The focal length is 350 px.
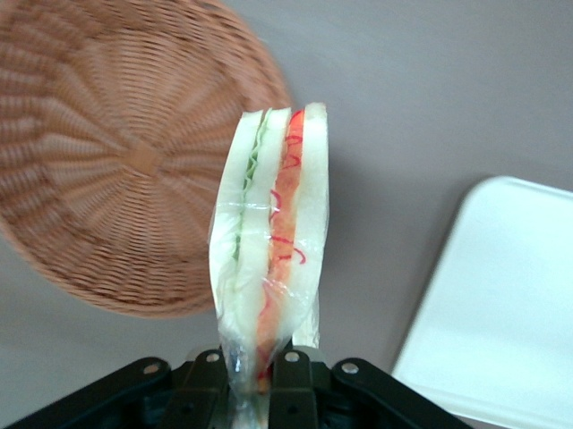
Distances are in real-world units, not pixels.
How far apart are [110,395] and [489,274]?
0.35 m

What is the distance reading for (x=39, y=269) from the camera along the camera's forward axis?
32.4cm

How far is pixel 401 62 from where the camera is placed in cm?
29.6

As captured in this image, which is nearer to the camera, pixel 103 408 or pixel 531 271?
pixel 103 408

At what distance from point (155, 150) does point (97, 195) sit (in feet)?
0.26

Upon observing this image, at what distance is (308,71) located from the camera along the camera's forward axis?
0.30m

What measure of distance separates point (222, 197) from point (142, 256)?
0.818ft

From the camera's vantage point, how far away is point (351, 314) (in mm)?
374

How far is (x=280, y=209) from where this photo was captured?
0.460ft

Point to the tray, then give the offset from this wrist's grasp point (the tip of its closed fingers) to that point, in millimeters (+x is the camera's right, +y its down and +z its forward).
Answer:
[502, 304], offset (231, 35, 189)

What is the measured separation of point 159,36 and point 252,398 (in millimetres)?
295

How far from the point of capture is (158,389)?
4.11 inches

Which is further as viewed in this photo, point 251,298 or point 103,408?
point 251,298

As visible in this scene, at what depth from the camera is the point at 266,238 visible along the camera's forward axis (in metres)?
0.14

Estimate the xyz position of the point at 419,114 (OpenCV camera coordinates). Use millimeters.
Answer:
(116, -93, 308)

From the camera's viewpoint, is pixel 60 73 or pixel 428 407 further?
pixel 60 73

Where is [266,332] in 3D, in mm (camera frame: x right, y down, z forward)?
(-8, 41, 124)

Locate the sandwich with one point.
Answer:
(271, 259)

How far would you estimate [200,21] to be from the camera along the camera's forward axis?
0.848 feet
